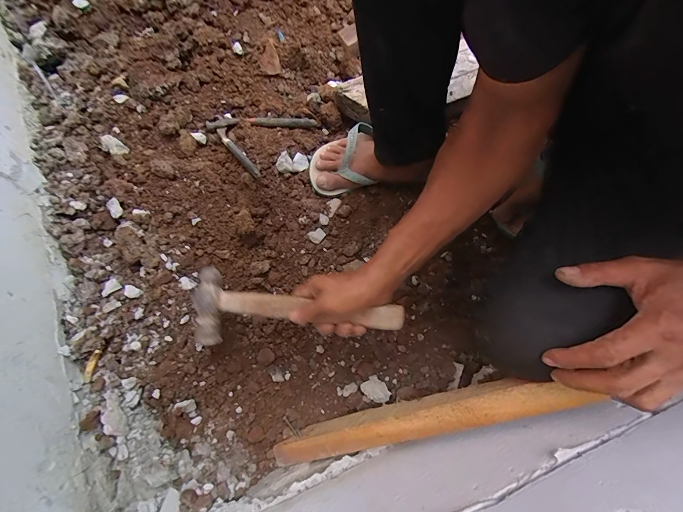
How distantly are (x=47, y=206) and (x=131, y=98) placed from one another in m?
0.25

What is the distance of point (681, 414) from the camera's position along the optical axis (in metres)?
0.27

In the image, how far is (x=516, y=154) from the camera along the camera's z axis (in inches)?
13.24

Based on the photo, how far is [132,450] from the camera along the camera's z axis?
1.591 ft

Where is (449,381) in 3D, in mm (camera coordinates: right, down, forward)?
(172, 200, 503)

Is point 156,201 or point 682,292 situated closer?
point 682,292

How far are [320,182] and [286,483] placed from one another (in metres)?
0.49

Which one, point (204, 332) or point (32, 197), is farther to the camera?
point (32, 197)

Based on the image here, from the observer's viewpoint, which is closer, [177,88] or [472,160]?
[472,160]

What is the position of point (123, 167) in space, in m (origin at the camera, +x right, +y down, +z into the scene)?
(-0.406, -0.164, 0.585)

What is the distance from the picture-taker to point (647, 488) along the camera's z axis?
224 millimetres

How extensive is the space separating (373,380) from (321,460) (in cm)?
14.5

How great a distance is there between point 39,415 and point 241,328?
277 millimetres

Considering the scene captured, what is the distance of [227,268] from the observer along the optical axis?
1.879 feet

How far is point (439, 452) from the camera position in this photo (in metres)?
0.39

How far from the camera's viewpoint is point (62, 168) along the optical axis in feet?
1.83

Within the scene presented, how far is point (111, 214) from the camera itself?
0.55 m

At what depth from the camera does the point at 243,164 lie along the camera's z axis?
0.56 metres

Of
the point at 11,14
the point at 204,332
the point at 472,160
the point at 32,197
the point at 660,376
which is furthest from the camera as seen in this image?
the point at 11,14

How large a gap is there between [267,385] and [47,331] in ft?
1.13

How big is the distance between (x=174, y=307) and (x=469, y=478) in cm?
47.5

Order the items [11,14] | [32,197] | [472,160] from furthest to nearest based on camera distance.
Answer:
[11,14] > [32,197] > [472,160]

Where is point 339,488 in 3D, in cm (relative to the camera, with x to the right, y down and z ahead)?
(-0.3, 30.4, 41.1)
